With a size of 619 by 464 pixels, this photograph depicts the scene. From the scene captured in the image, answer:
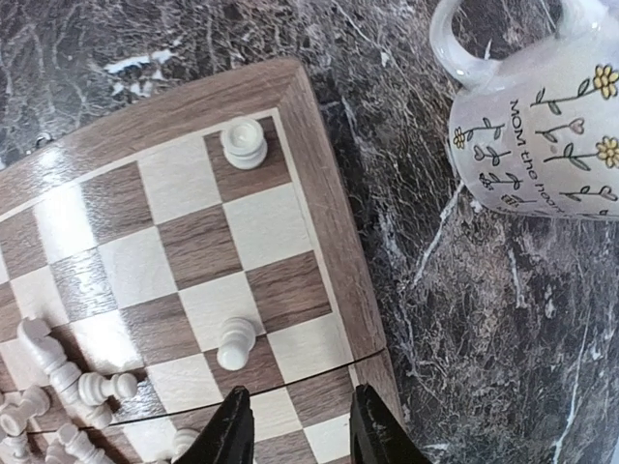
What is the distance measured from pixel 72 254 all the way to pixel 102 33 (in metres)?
0.12

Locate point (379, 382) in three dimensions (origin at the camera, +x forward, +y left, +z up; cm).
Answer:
(14.9, -3.9, -7.4)

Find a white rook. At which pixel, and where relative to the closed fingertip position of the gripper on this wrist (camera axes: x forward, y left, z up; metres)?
(244, 142), offset (0.011, 0.019, 0.081)

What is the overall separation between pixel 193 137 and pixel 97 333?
0.10 m

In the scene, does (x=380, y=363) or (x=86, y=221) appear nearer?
(x=86, y=221)

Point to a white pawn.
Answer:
(235, 343)

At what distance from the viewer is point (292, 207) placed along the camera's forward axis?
138 millimetres

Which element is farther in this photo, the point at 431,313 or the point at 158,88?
the point at 431,313

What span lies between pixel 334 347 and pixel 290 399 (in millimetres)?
34

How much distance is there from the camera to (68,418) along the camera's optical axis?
0.13m

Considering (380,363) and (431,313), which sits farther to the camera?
(431,313)

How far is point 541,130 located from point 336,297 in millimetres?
110

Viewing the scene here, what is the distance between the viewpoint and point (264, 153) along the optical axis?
0.13 meters

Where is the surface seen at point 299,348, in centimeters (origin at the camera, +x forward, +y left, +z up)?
(14.3, 0.1, -5.2)

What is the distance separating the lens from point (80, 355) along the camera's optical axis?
0.428 ft

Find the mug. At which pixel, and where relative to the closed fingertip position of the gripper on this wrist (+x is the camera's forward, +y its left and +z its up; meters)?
[542, 126], offset (0.003, -0.089, 0.092)

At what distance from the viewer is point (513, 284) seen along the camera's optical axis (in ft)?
0.61

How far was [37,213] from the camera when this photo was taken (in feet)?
0.41

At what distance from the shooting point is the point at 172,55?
0.15 metres

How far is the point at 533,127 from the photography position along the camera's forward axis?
0.331ft
